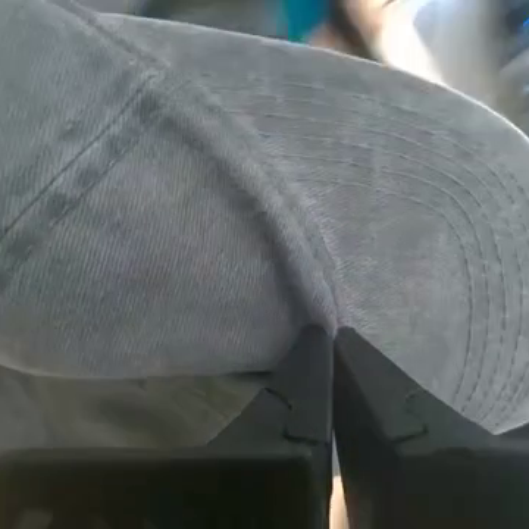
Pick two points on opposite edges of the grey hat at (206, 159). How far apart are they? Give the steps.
True size: about 8.4 cm
Edges: (185, 376), (220, 31)
Apparent size = sqrt((220 - 185)^2 + (376 - 31)^2) = 347 px
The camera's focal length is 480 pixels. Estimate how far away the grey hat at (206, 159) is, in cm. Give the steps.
Depth = focal length * true size / apparent size = 480 * 8.4 / 347 = 11.6 cm
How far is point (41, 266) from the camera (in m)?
0.108
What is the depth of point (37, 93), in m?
0.105
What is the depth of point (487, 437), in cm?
6.1
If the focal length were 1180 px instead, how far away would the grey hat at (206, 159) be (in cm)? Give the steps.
Depth = focal length * true size / apparent size = 1180 * 8.4 / 347 = 28.6 cm
